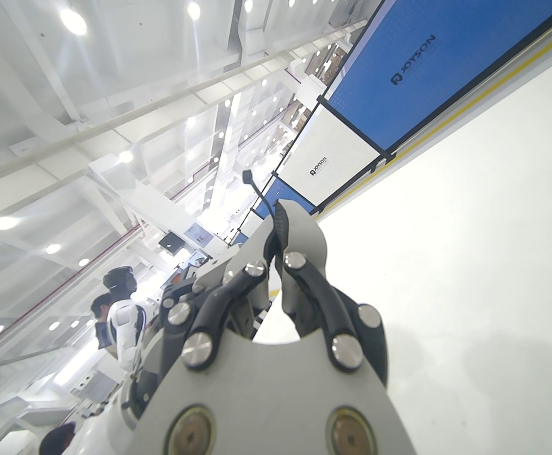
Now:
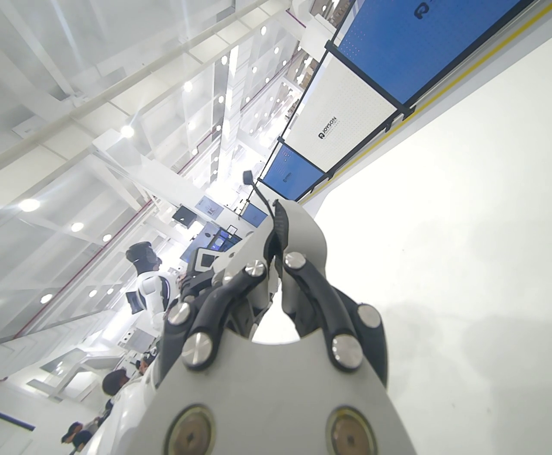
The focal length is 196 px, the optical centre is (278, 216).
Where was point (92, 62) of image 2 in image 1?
[103, 94]
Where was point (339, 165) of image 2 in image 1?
[329, 200]
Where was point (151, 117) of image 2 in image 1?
[152, 146]
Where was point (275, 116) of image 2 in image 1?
[270, 153]
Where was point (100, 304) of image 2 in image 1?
[59, 339]
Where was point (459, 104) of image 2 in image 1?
[429, 150]
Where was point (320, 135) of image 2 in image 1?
[311, 172]
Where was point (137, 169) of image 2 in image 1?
[129, 193]
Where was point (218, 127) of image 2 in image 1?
[215, 159]
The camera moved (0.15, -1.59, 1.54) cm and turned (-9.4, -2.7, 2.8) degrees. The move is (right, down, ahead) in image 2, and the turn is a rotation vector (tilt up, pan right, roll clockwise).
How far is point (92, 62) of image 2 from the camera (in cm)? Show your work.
Match in image 1: (103, 94)
Lens distortion: too large to triangulate
Depth by eye ≈ 463.6 cm
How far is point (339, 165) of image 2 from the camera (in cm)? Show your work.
Match in image 1: (329, 200)
Lens distortion: small
Corrected for the turn = (329, 200) rotated by (9.4, 2.7, -2.8) degrees = (339, 164)
Parallax in y = 164 - 165 = -1 px, too small to triangulate
Depth by eye ≈ 276.5 cm
